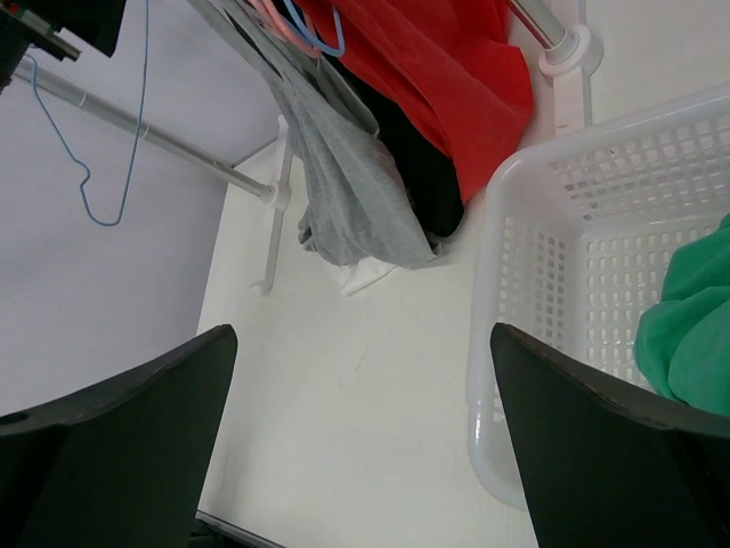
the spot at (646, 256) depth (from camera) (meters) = 0.37
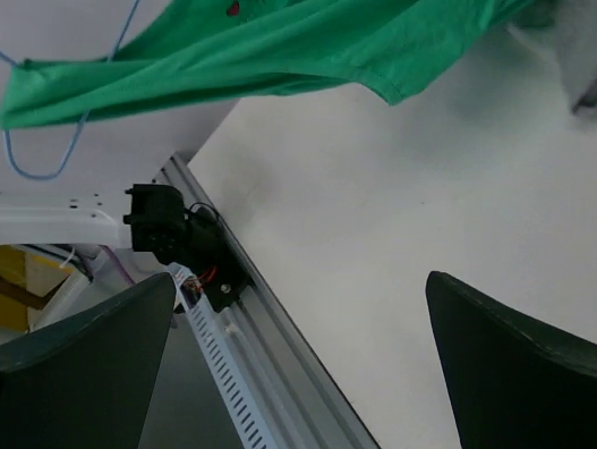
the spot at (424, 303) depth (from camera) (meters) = 0.43
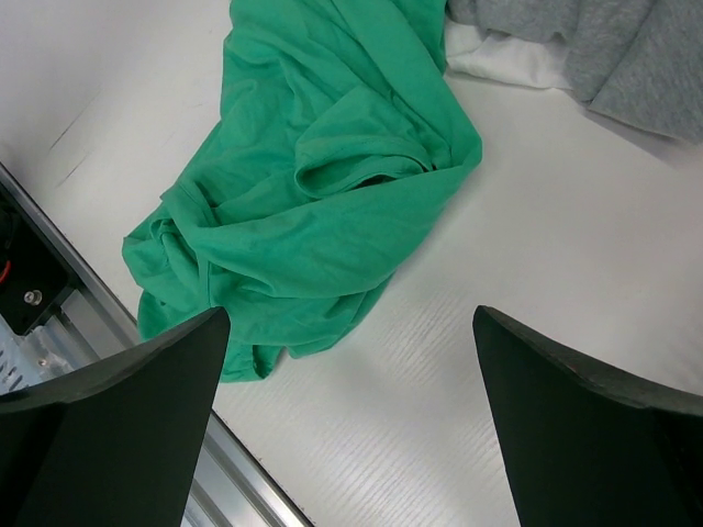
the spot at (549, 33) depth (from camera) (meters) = 0.30
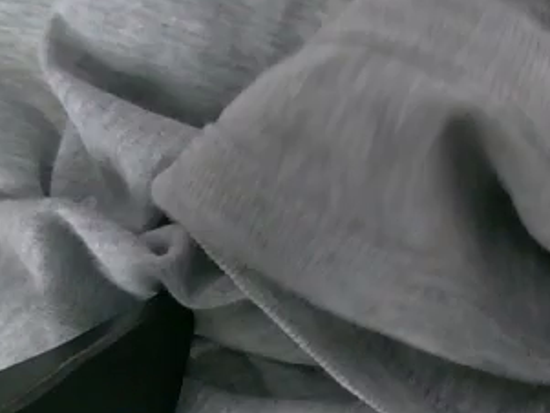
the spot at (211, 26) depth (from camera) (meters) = 0.13
